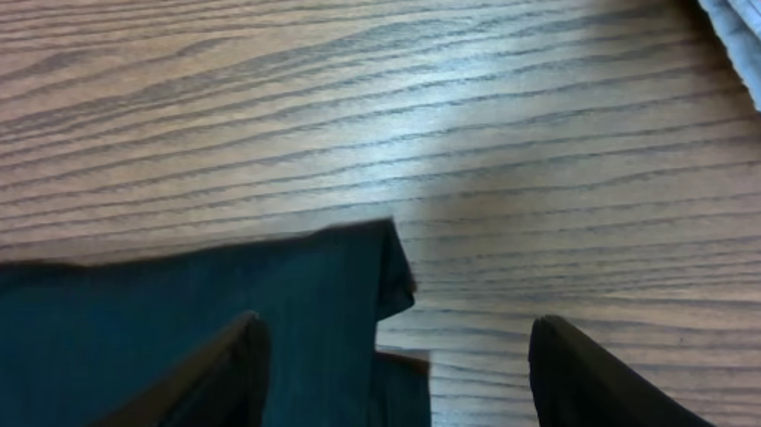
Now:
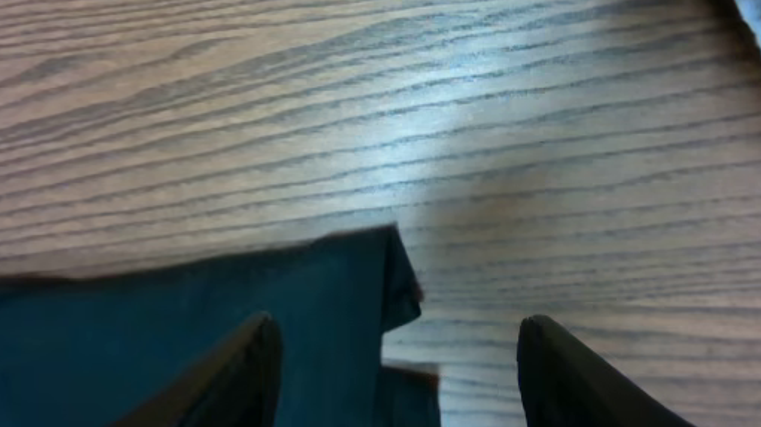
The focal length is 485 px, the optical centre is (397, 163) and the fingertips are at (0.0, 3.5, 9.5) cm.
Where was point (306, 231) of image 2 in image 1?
[305, 223]
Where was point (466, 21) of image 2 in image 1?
[461, 27]
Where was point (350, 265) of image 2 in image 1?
[347, 257]
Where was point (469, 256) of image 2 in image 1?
[460, 249]
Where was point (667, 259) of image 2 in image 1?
[644, 254]
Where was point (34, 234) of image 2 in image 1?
[40, 222]
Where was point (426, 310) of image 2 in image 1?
[419, 299]
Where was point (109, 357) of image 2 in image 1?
[112, 343]
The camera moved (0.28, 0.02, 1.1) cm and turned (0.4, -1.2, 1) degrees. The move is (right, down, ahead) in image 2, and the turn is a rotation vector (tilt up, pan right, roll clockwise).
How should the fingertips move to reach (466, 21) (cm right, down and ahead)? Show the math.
In image 1: (461, 27)
Lens distortion: small
With the camera's turn undone = (461, 27) rotated by (-0.4, 1.2, -1) degrees = (469, 29)
Shift in y = 29 - 21 = 8 px, too small to triangulate
Depth by eye ≈ 19.4 cm
Right of the camera = (x - centre x) * depth / focal length = (466 - 397) * 19.4 / 485 = 2.8 cm
Down from the camera = (y - centre y) * depth / focal length = (21 - 163) * 19.4 / 485 = -5.7 cm
Offset = (right, down, depth) - fingertips = (2.8, -5.7, 19.4) - (0.0, 3.5, 9.5) = (2.8, -9.2, 9.9) cm
Would closing now pinch that exact spot? no
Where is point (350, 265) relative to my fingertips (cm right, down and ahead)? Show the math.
In image 1: (347, 257)
Lens distortion: small
With the camera's turn undone = (347, 257) rotated by (-0.4, 1.2, -1) degrees = (359, 261)
Shift in x = 359 - 350 = 9 px, too small to triangulate
Depth by eye ≈ 20.4 cm
Right of the camera = (x - centre x) * depth / focal length = (350 - 397) * 20.4 / 485 = -2.0 cm
Down from the camera = (y - centre y) * depth / focal length = (265 - 163) * 20.4 / 485 = 4.3 cm
Offset = (right, down, depth) - fingertips = (-2.0, 4.3, 20.4) - (0.0, 3.5, 9.5) = (-2.0, 0.8, 10.9) cm
Would closing now pinch that exact spot? no
